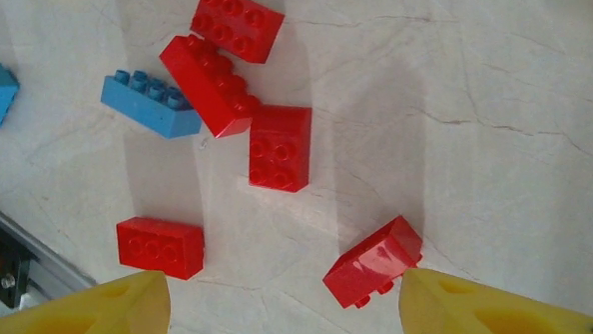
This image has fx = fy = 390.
how far till the fingertips are even with the tipped red lego near (373, 261)
Give it in cm. ~8.2 centimetres
Please say whether the tipped red lego near (373, 261) lies to the right of the robot's hand. yes
